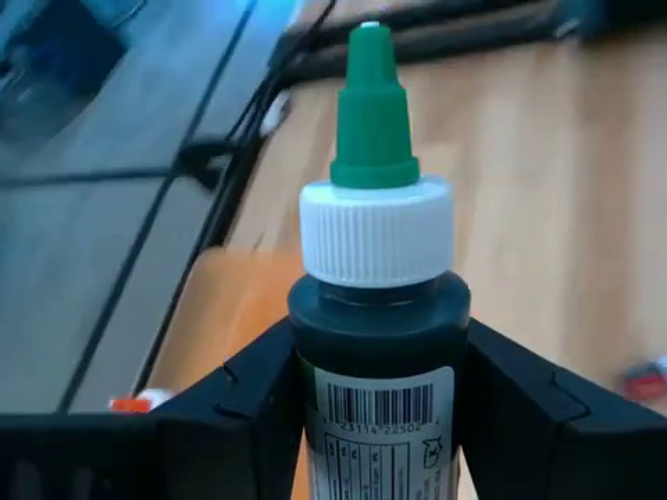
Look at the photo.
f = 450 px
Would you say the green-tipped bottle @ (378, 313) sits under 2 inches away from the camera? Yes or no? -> no
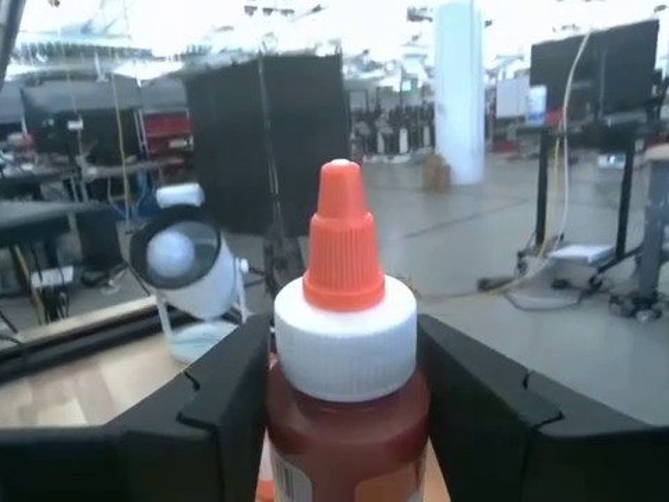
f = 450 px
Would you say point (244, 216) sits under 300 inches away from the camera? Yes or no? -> yes
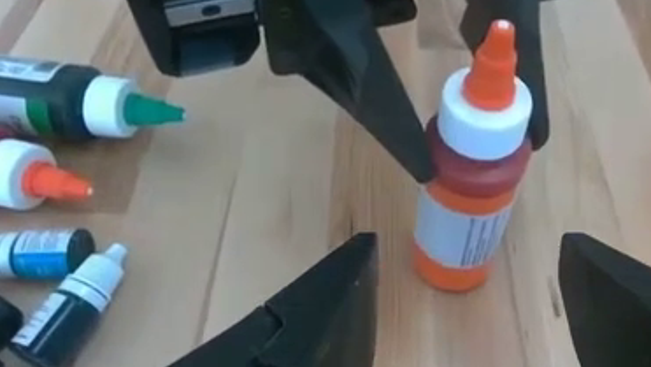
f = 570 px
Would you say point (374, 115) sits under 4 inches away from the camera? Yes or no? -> no
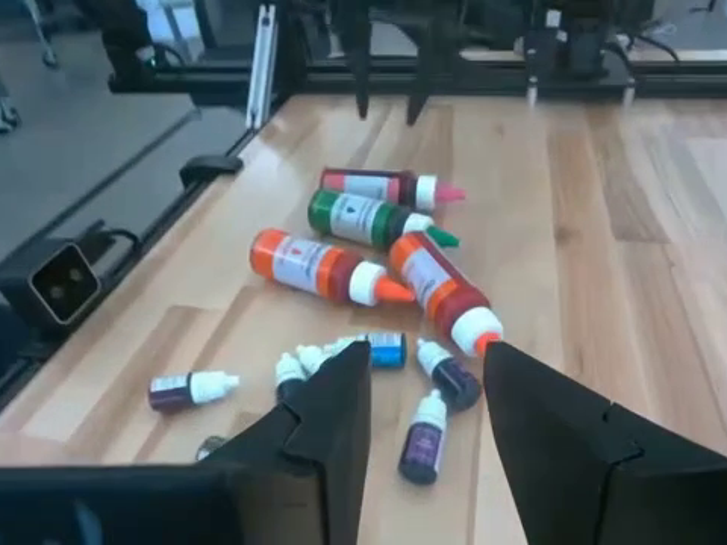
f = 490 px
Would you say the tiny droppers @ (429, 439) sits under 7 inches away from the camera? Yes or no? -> no
